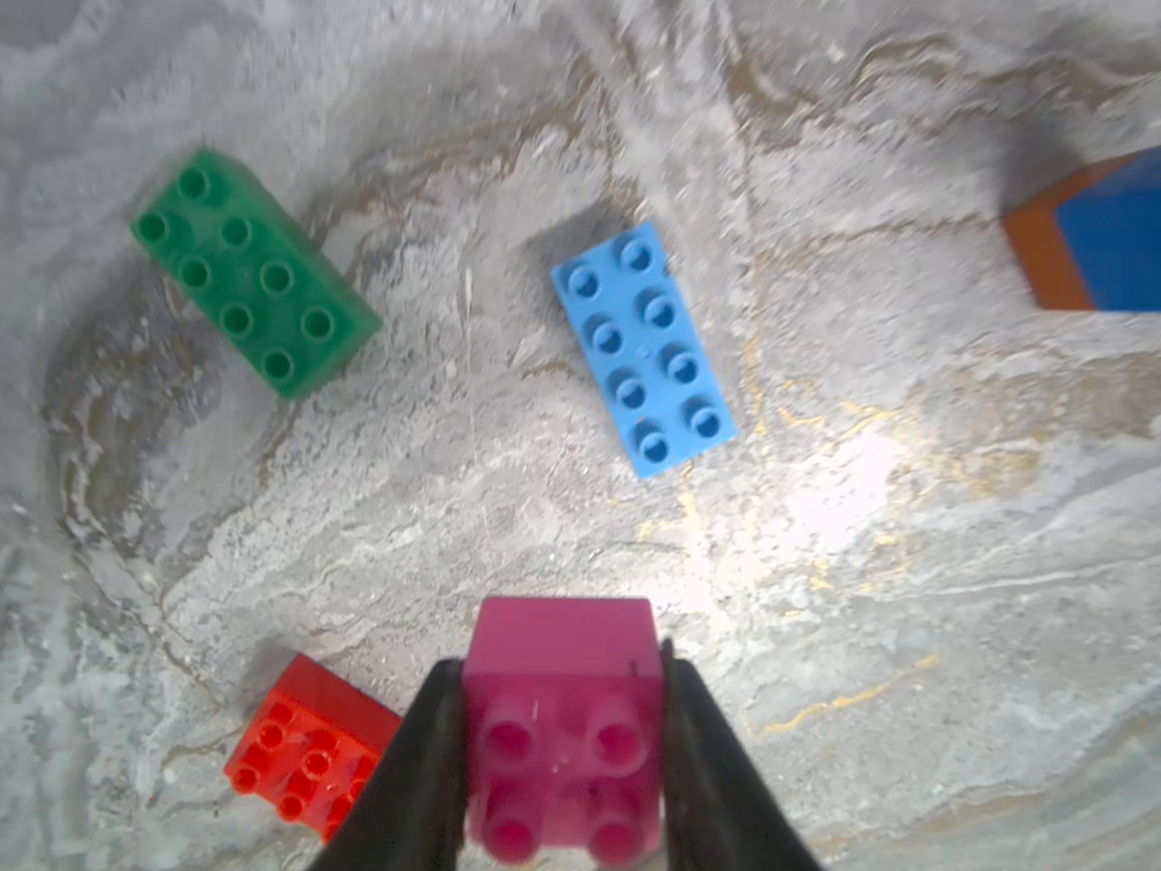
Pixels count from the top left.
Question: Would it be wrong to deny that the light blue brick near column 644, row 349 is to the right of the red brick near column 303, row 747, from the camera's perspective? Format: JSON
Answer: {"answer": "yes"}

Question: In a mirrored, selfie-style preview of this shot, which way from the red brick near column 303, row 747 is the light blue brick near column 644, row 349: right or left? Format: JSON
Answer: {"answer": "left"}

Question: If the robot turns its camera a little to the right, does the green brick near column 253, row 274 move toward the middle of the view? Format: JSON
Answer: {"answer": "no"}

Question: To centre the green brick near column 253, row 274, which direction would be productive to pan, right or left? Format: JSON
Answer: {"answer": "left"}

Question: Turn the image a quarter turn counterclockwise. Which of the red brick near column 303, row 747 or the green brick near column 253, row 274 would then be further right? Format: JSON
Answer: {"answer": "the red brick"}

